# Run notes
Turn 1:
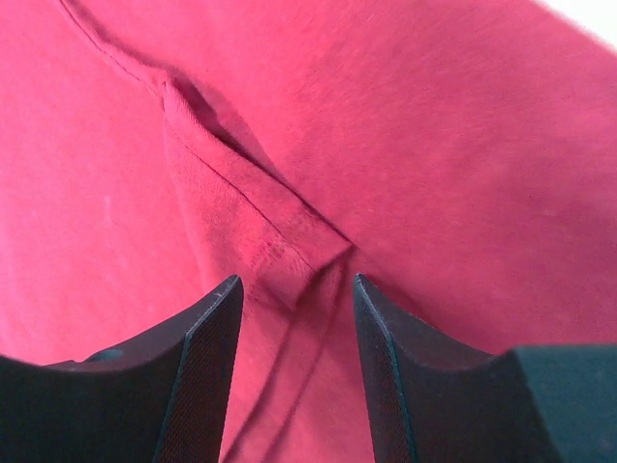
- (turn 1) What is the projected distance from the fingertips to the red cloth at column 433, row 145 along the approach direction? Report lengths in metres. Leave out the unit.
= 0.025
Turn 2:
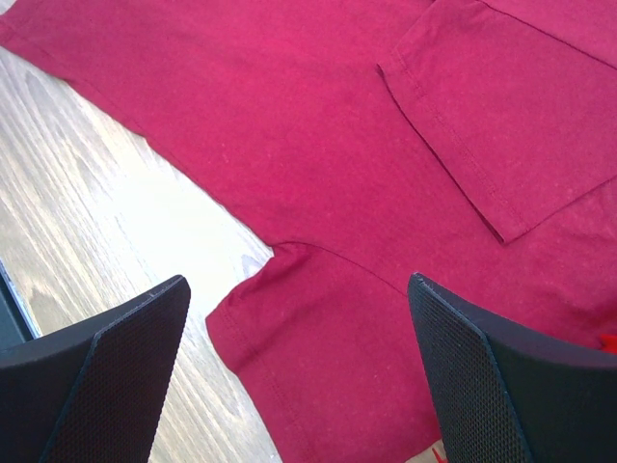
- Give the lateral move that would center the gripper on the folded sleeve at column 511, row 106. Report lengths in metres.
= right 0.172
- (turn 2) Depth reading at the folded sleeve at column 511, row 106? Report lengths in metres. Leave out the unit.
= 0.308
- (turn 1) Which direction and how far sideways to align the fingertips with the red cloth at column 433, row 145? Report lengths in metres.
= right 0.048
